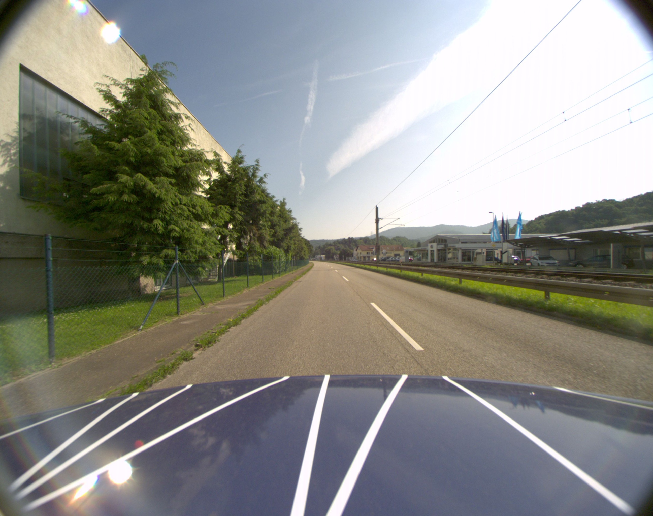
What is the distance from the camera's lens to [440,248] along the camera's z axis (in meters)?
53.1

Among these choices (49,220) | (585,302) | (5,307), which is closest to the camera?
(585,302)

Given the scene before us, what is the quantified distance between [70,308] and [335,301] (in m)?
9.18

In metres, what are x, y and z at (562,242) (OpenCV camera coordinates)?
(26.74, -2.13, 26.17)

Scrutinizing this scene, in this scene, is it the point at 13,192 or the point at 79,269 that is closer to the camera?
the point at 13,192

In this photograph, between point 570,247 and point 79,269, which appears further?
point 570,247

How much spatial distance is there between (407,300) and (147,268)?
882 centimetres

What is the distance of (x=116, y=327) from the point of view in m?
5.41

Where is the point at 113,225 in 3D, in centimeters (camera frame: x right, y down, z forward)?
(-630, -104, 676)

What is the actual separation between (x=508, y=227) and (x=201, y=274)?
4288cm

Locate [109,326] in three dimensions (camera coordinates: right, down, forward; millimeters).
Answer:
(-5240, 1573, 5505)

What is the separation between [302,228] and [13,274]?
41344mm

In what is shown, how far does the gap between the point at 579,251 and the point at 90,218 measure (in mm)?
42527

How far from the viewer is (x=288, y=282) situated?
16036 millimetres

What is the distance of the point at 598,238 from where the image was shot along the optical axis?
23614 millimetres

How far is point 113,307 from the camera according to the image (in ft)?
25.0

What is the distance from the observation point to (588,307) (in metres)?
5.98

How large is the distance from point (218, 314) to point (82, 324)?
306cm

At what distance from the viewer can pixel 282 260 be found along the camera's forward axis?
72.2ft

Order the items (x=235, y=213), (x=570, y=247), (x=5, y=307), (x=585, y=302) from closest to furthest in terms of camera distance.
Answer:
1. (x=585, y=302)
2. (x=5, y=307)
3. (x=235, y=213)
4. (x=570, y=247)

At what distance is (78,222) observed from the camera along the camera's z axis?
7.09m

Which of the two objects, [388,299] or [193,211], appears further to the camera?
[193,211]

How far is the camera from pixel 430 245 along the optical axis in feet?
186
